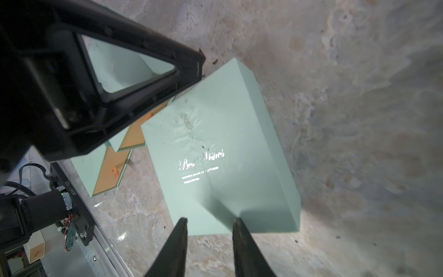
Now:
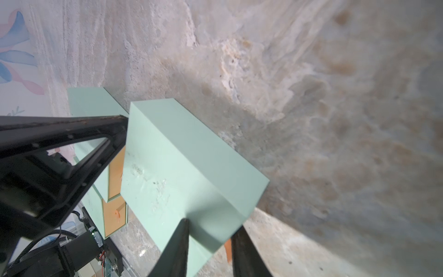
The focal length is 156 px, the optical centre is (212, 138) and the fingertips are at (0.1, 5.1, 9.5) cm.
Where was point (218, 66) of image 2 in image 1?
[322, 20]
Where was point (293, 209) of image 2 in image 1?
[363, 183]
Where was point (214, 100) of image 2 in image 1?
[302, 57]
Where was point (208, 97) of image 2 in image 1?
[295, 52]
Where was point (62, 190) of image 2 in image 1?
[102, 113]
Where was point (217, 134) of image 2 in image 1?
[292, 95]
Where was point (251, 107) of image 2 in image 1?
[350, 70]
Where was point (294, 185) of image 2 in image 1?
[374, 158]
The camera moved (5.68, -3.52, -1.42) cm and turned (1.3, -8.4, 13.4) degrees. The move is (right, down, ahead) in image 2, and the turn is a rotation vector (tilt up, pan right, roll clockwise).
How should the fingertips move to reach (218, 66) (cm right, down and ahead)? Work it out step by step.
Same point in image 1: (322, 20)
Lens distortion: small
With the camera's turn undone = (322, 20) rotated by (-1.3, 8.4, -13.4) degrees = (323, -14)
Disparity in x = 323 - 218 = 105 px
Pixels from centre = 323 - 212 = 111 px
Depth = (focal length * move right - pixels from centre * move ahead) / disparity = (156 * 5.68 - 111 * (-1.42)) / 105 = (886.08 - (-157.62)) / 105 = 1043.7 / 105 = 9.9 cm
Right of the camera ~ 0.4 cm
Down from the camera ~ -4.3 cm
From the fingertips = (right, down, depth) - fingertips = (0.4, -4.3, 9.9) - (0.1, 5.1, 9.5) = (0.3, -9.4, 0.4) cm
Would closing now pinch that exact spot? no
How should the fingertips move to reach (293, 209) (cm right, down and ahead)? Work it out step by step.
Same point in image 1: (363, 183)
Lens distortion: small
With the camera's turn undone = (363, 183) rotated by (-1.3, 8.4, -13.4) degrees = (425, 149)
Disparity in x = 425 - 293 = 132 px
Pixels from centre = 425 - 212 = 213 px
Depth = (focal length * move right - pixels from centre * move ahead) / disparity = (156 * 5.68 - 213 * (-1.42)) / 132 = (886.08 - (-302.46)) / 132 = 1188.54 / 132 = 9.0 cm
Right of the camera ~ 4.8 cm
Down from the camera ~ 3.9 cm
From the fingertips = (right, down, depth) - fingertips = (4.8, 3.9, 9.0) - (0.1, 5.1, 9.5) = (4.7, -1.2, -0.5) cm
Would closing now pinch that exact spot? maybe
